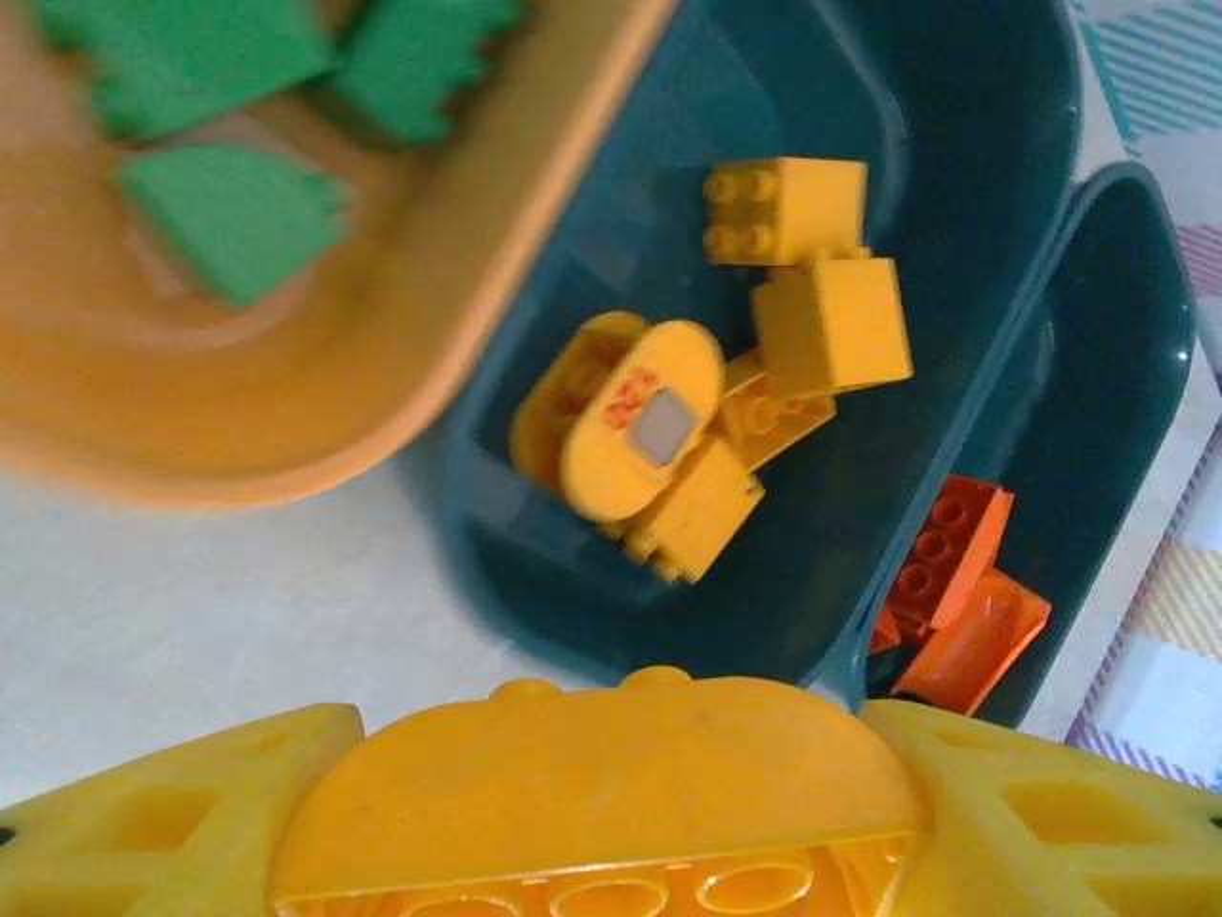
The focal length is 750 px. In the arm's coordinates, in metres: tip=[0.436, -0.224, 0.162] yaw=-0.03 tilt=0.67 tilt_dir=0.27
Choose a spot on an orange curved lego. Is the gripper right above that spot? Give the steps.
Orange curved lego: pixel (669, 791)
Going straight down, the gripper lands at: (606, 744)
Gap right in the image ≈ -0.010 m, ignoring height (the point only appears right of the landing spot because of the viewpoint)
Gap up in the image ≈ 0.013 m, ignoring height (the point only appears below the landing spot because of the viewpoint)
Image right, in the arm's axes = (cos(yaw), sin(yaw)) = (cos(-0.03), sin(-0.03)) = (1.000, -0.030)
Image up, in the arm's axes = (-sin(yaw), cos(yaw)) = (0.030, 1.000)
Move = gap right · image right + gap up · image up = -0.010 · (1.000, -0.030) + 0.013 · (0.030, 1.000) = (-0.010, 0.013) m
Target = tip + move = (0.436, -0.224) + (-0.010, 0.013) = (0.426, -0.211) m
Distance to move = √((-0.010)² + 0.013²) = 0.016 m
Lined up (within 0.02 m)? 0.016 < 0.02, so yes
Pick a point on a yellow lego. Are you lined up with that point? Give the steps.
Yellow lego: pixel (778, 211)
Going straight down, the gripper lands at: (606, 744)
Gap right in the image ≈ 0.138 m
Gap up in the image ≈ 0.070 m
Image right, in the arm's axes = (cos(yaw), sin(yaw)) = (cos(-0.03), sin(-0.03)) = (1.000, -0.030)
Image up, in the arm's axes = (-sin(yaw), cos(yaw)) = (0.030, 1.000)
Move = gap right · image right + gap up · image up = 0.138 · (1.000, -0.030) + 0.070 · (0.030, 1.000) = (0.140, 0.066) m
Target = tip + move = (0.436, -0.224) + (0.140, 0.066) = (0.576, -0.158) m
Distance to move = √(0.140² + 0.066²) = 0.155 m
Lined up (within 0.02 m)? 0.155 ≥ 0.02, so no
